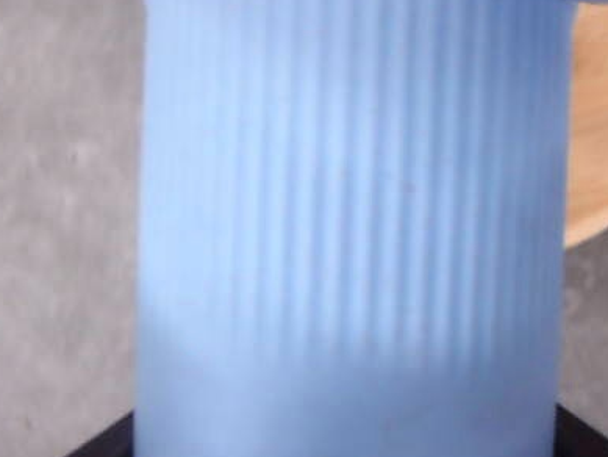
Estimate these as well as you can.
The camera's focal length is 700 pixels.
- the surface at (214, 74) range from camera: 8.7 cm
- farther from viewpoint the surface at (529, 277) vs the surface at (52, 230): the surface at (52, 230)
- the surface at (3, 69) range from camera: 34.9 cm
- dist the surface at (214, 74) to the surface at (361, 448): 4.8 cm
